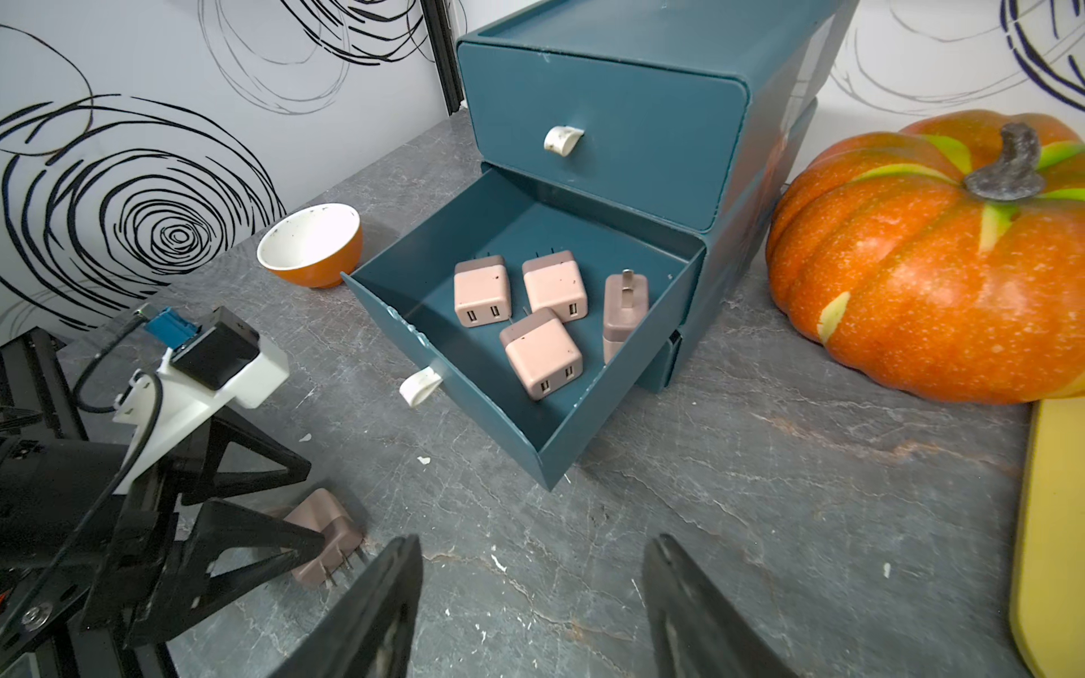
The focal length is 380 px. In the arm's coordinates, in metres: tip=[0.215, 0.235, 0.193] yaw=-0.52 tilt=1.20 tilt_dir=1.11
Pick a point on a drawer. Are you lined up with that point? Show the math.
Drawer: pixel (657, 118)
Where the gripper would land if lowered straight down: (576, 642)
Gap right in the image ≈ 0.065 m
Gap up in the image ≈ 0.177 m
Image right, in the arm's axes = (cos(yaw), sin(yaw)) = (cos(-0.52), sin(-0.52)) = (0.868, -0.497)
Image up, in the arm's axes = (-sin(yaw), cos(yaw)) = (0.497, 0.868)
Move = gap right · image right + gap up · image up = 0.065 · (0.868, -0.497) + 0.177 · (0.497, 0.868) = (0.144, 0.121) m
New position = tip + move = (0.215, 0.235) + (0.144, 0.121) = (0.359, 0.356) m
Length of the move = √(0.144² + 0.121²) = 0.188 m
Lined up (within 0.02 m)? 0.188 ≥ 0.02, so no
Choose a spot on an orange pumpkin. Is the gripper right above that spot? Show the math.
Orange pumpkin: pixel (924, 250)
Where the gripper would land if lowered straight down: (576, 642)
Gap right in the image ≈ 0.233 m
Gap up in the image ≈ 0.169 m
Image right, in the arm's axes = (cos(yaw), sin(yaw)) = (cos(-0.52), sin(-0.52)) = (0.868, -0.497)
Image up, in the arm's axes = (-sin(yaw), cos(yaw)) = (0.497, 0.868)
Move = gap right · image right + gap up · image up = 0.233 · (0.868, -0.497) + 0.169 · (0.497, 0.868) = (0.286, 0.031) m
New position = tip + move = (0.215, 0.235) + (0.286, 0.031) = (0.501, 0.266) m
Length of the move = √(0.286² + 0.031²) = 0.288 m
Lined up (within 0.02 m)? 0.288 ≥ 0.02, so no
